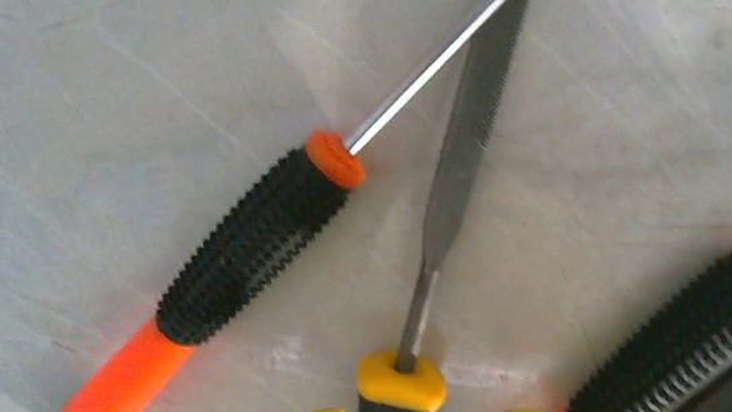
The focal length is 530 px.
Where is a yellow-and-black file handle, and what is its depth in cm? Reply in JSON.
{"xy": [396, 401], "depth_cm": 9.7}
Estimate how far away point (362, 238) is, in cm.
9.8
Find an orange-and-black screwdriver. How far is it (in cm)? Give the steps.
Pixel: (288, 206)
Edge pixels: (266, 173), (323, 227)
Size in the image = √((323 − 266)² + (227 − 173)²) = 79 px
Physical size ≈ 1.3 cm
Distance from the camera = focal length × physical size / size in the image = 530 × 1.3 / 79 = 8.7 cm
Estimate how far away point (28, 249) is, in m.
0.101
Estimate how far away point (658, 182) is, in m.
0.092
